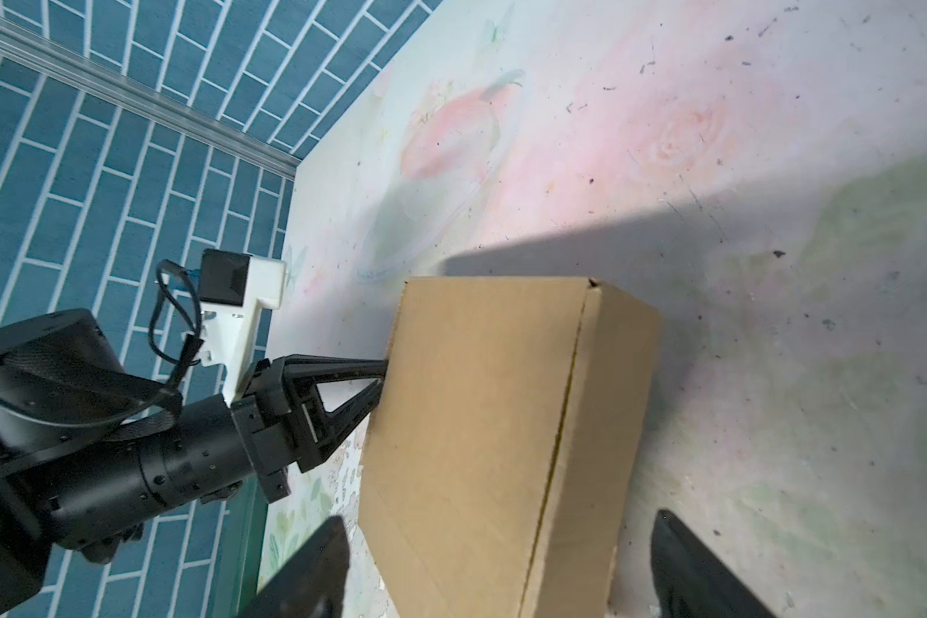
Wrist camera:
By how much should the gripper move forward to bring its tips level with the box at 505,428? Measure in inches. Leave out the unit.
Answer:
2.8
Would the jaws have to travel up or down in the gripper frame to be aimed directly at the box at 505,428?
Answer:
down
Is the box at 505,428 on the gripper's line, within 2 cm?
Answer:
no
